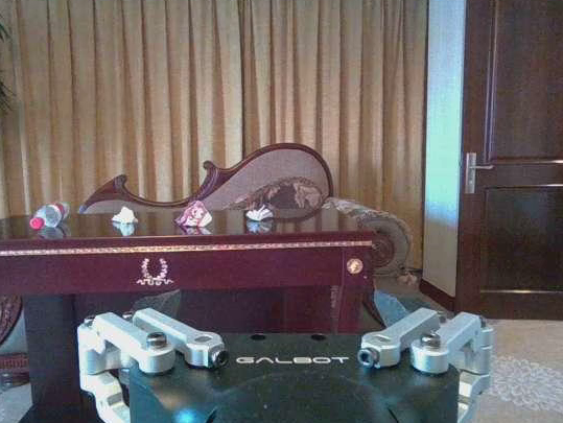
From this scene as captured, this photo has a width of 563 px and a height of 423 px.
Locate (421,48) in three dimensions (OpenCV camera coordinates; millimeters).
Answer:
(1115, -1303, 3292)

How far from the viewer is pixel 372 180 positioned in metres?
3.38

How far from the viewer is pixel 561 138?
94.24 inches

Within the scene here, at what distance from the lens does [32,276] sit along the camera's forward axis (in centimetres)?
104.4

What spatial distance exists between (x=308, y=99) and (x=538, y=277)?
197.1 cm

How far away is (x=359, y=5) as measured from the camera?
3.19 m

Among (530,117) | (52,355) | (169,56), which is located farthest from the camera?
(169,56)

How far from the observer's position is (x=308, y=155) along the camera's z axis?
270.9 cm

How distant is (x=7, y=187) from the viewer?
2.98 meters

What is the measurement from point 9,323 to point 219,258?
124.5cm

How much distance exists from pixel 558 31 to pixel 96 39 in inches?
117.34

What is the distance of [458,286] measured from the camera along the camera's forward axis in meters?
2.56

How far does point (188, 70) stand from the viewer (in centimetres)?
305.3

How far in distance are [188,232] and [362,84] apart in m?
2.58

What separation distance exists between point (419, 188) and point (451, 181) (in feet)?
2.77

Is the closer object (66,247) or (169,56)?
(66,247)

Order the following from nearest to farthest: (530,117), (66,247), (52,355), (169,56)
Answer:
(66,247), (52,355), (530,117), (169,56)

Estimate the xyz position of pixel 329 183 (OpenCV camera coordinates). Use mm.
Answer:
(319, -190, 2760)

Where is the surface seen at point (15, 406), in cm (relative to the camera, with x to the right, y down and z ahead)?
(-112.2, 82.5, 166.4)

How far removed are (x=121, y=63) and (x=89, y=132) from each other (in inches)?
22.62

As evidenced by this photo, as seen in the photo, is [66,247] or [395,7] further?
[395,7]

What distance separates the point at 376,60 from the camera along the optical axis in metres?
3.26

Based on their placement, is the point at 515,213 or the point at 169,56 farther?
the point at 169,56
